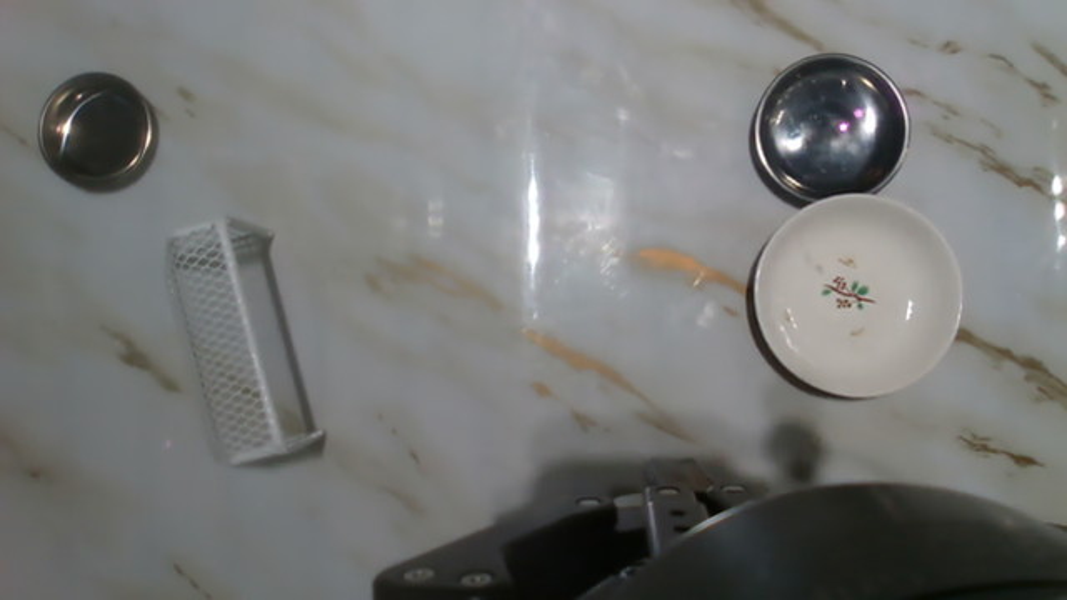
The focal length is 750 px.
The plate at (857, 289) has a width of 4 in.
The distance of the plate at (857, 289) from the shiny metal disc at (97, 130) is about 16 in.
